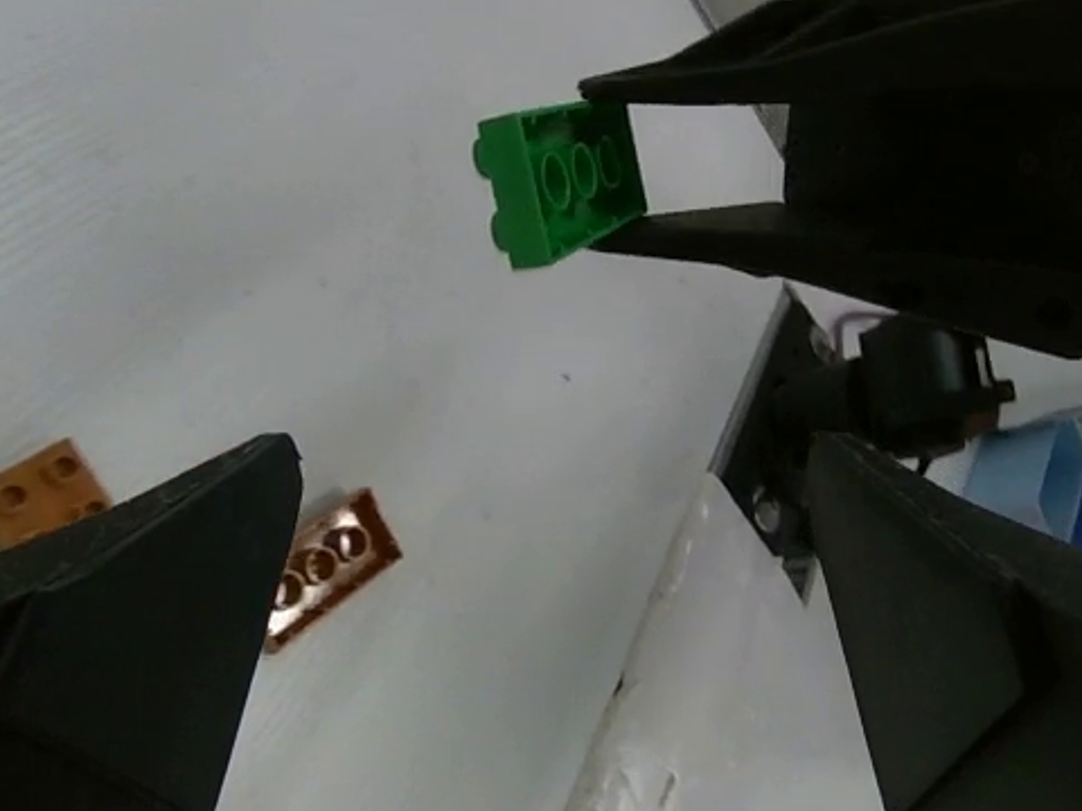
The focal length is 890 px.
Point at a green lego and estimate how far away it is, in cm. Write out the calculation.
Pixel: (562, 167)
Endpoints: (546, 109), (574, 250)
Apparent size = sqrt((574 - 546)^2 + (250 - 109)^2) = 144 px
Actual size ≈ 3.1 cm
Depth = focal length * actual size / apparent size = 890 * 3.1 / 144 = 19.2 cm
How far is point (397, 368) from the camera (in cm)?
38.0
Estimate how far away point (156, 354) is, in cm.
30.3
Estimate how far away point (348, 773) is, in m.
0.32
